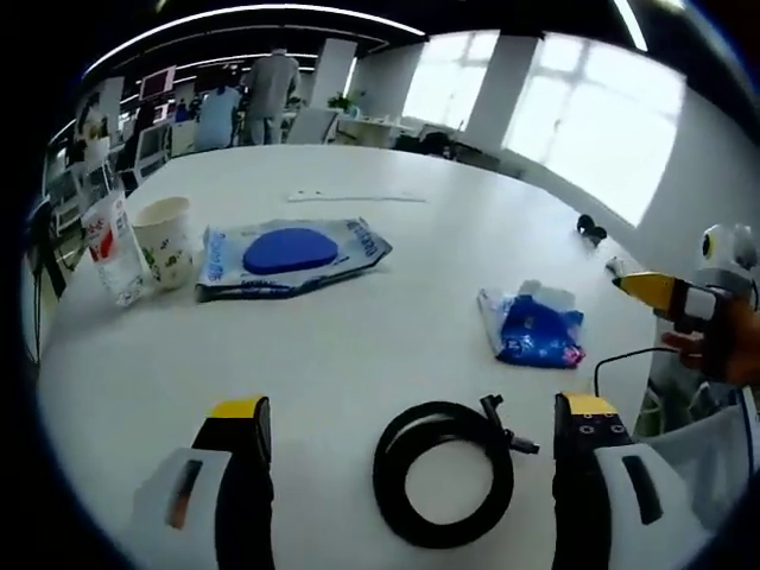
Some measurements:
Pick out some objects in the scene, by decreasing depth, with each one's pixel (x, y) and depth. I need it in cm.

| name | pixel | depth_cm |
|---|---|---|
| green potted plant | [347, 103] | 265.3 |
| office chair | [310, 125] | 141.4 |
| small black object | [586, 226] | 84.9 |
| wet wipes pack | [352, 247] | 29.7 |
| blue plastic packet | [521, 329] | 25.6 |
| small black object | [418, 429] | 15.7 |

